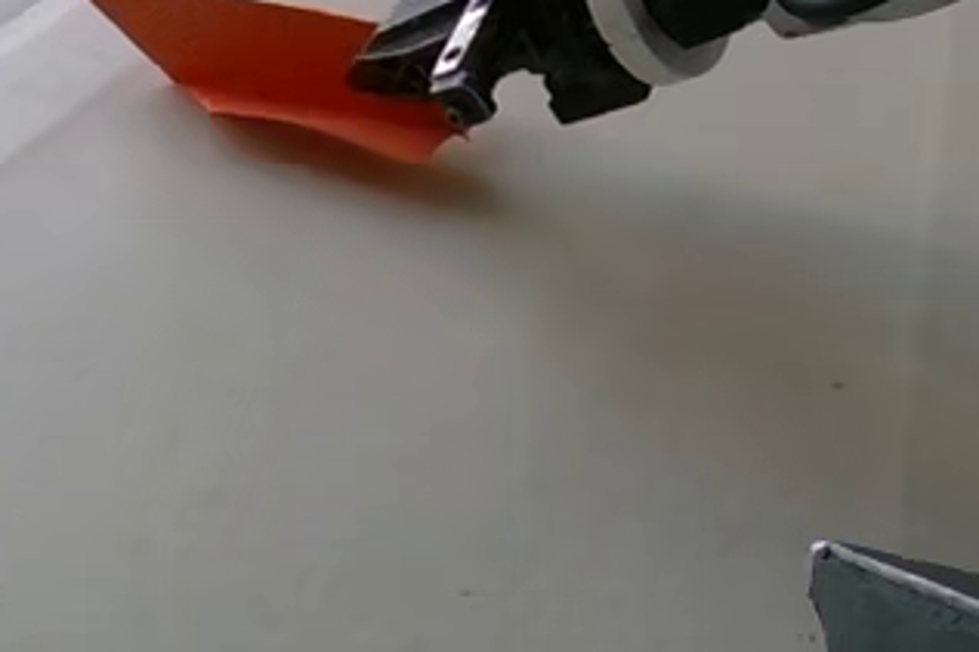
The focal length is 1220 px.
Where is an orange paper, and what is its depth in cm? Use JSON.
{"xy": [251, 60], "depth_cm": 41.0}
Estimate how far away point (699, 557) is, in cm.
29.1
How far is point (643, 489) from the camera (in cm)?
30.5
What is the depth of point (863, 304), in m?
0.367
